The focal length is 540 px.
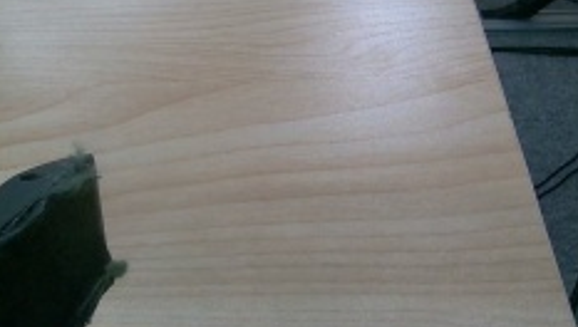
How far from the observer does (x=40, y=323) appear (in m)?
0.073

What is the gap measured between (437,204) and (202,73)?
10.0cm

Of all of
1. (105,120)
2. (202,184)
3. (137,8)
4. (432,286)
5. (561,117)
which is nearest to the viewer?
(432,286)

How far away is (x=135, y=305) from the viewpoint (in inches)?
5.43

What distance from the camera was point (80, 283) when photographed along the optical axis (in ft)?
0.273

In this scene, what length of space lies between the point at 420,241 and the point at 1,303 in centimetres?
10.4

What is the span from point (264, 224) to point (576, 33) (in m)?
1.463

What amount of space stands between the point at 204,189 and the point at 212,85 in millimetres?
49

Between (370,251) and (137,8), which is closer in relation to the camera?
(370,251)

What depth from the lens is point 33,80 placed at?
205 millimetres

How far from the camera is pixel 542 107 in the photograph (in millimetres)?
1198

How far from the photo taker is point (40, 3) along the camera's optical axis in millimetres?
245

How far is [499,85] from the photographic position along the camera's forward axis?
184mm

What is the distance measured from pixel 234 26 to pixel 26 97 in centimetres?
8.3

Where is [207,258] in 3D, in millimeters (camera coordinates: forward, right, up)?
(146, -21, -25)

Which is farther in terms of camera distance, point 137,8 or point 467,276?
point 137,8

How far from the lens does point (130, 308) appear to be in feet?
0.451

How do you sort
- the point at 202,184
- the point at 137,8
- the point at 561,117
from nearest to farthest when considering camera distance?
the point at 202,184 < the point at 137,8 < the point at 561,117

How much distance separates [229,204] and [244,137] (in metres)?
0.027

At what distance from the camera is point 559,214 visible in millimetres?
1007

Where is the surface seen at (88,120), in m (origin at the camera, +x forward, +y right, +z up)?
(0.188, -0.068, 0.015)

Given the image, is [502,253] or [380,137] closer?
[502,253]

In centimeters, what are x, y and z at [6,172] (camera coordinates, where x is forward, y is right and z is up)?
(17.3, -8.8, -0.3)
